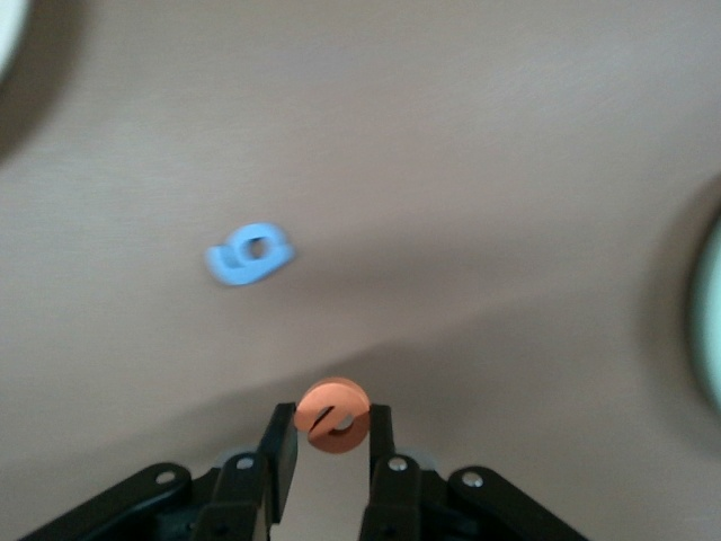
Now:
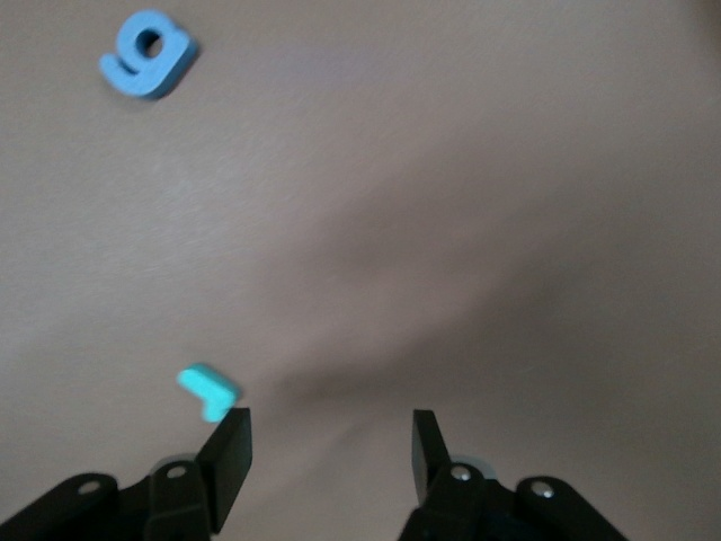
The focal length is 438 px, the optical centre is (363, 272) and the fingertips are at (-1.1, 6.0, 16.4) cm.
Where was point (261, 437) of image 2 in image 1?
out of view
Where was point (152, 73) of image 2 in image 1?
[252, 270]
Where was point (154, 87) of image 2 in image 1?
[251, 280]
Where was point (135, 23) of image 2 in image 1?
[249, 231]
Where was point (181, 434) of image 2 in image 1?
out of view
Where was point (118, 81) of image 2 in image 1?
[221, 270]
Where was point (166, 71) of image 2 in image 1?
[263, 270]
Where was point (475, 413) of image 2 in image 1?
out of view
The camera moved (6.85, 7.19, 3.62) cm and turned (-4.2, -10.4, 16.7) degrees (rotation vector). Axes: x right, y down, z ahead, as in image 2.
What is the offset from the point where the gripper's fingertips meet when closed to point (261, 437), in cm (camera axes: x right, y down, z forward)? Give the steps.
Match in image 1: out of view, so can't triangulate
Depth by eye ≈ 20.0 cm
Right of the camera = (x − centre x) × depth / focal length = (261 − 363) × 20.0 / 438 = -4.7 cm
Down from the camera = (y − centre y) × depth / focal length = (437 − 272) × 20.0 / 438 = 7.5 cm
From the fingertips = (right, down, depth) − fingertips = (-4.7, 7.5, 20.0) − (-1.1, 6.0, 16.4) = (-3.6, 1.5, 3.6) cm
Is that point where the fingertips would close? no
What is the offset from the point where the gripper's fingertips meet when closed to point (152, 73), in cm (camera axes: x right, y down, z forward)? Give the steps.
Match in image 1: (252, 270)
Lens distortion: small
Corrected for the turn = (252, 270) rotated by (4.2, 10.4, -16.7) degrees = (332, 259)
Shift in y = 259 − 73 = 186 px
Pixels from centre = 259 − 272 = -13 px
Depth = (focal length × move down − pixels from centre × move ahead) / shift = (438 × 7.19 − (-13) × 3.62) / 186 = (3149.22 − (-47.06)) / 186 = 3196.28 / 186 = 17.2 cm
Right of the camera = (x − centre x) × depth / focal length = (152 − 363) × 17.2 / 438 = -8.3 cm
Down from the camera = (y − centre y) × depth / focal length = (73 − 272) × 17.2 / 438 = -7.8 cm
From the fingertips = (right, down, depth) − fingertips = (-8.3, -7.8, 17.2) − (-1.1, 6.0, 16.4) = (-7.2, -13.8, 0.8) cm
Is that point where the fingertips would close? no
